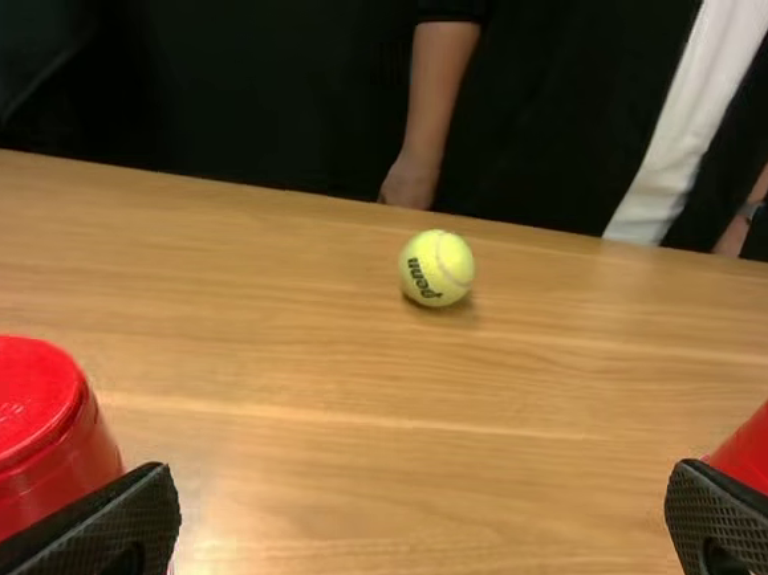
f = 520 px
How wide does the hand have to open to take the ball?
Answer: 2.4 inches
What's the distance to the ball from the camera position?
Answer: 16.2 inches
